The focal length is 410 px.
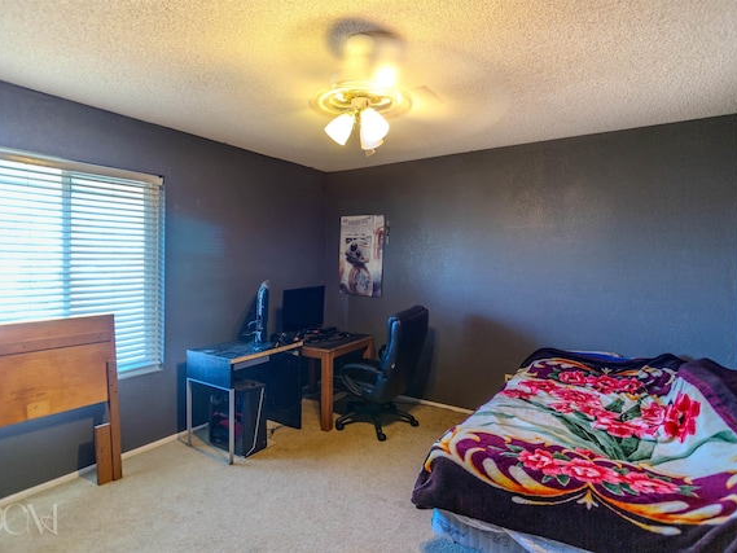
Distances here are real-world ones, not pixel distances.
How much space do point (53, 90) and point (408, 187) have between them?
2756mm

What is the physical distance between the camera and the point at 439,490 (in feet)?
5.40

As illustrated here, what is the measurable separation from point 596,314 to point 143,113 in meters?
3.56

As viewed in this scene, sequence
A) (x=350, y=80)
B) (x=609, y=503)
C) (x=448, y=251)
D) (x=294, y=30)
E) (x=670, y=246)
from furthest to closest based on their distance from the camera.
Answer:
(x=448, y=251), (x=670, y=246), (x=350, y=80), (x=294, y=30), (x=609, y=503)

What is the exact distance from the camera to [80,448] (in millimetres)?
2582

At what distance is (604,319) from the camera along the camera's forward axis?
3.08m

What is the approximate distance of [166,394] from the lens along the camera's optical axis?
3047 mm

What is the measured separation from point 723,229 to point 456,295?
1.92m

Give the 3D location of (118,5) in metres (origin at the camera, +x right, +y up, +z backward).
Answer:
(-0.95, 1.03, -1.54)

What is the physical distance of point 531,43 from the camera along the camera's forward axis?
69.7 inches

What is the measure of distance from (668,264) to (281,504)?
298cm

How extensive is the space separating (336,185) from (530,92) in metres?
2.54

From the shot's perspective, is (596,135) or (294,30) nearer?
(294,30)

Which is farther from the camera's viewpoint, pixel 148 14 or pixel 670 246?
pixel 670 246

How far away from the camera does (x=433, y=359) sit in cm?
386

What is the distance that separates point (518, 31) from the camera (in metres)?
1.68

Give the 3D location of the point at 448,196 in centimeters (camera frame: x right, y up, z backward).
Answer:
(74, 74, -374)

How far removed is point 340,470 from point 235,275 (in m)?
1.84

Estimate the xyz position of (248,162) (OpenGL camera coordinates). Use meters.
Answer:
(-1.08, 1.02, -3.62)

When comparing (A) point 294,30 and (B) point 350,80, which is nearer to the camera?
(A) point 294,30

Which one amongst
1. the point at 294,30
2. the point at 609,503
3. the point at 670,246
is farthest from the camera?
the point at 670,246

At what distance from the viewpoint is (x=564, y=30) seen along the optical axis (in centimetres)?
167

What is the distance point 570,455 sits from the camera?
170cm
